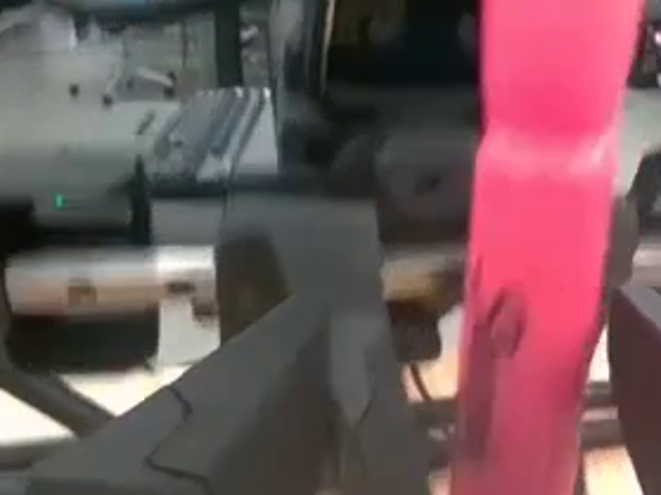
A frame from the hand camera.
Is the surface at (112, 285) nearer to the camera than the surface at (204, 190), or the other way round?
=> surface at (112, 285)
Find which of the surface at (612, 339) and the surface at (81, 202) lies farther from the camera.
=> surface at (81, 202)
Tell me the distance between the camera and the surface at (304, 389). [centimetres] Leave out the unit.
=> 8.5
Less than 10 cm from the camera: is that where the surface at (377, 79) is? Write 1 for yes and 0 for no.
=> 0
Distance of the surface at (178, 268) from camera < 7 cm? Write 1 for yes and 0 for no.
=> 0
